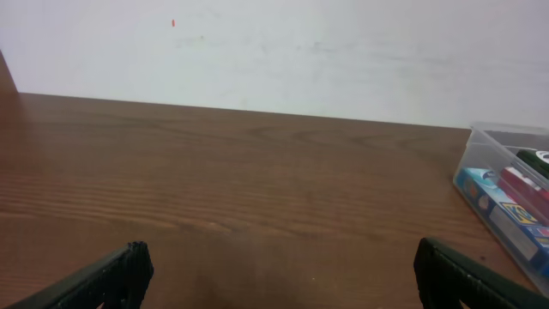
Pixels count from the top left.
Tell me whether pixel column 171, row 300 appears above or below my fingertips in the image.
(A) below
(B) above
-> A
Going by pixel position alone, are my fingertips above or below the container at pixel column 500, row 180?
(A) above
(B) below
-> B
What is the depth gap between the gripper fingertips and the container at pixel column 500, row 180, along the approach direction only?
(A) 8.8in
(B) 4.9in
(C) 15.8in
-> A
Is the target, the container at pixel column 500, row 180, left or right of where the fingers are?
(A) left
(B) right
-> B
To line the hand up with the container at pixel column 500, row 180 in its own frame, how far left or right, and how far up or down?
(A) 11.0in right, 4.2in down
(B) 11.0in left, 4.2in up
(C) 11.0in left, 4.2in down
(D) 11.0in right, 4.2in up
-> A
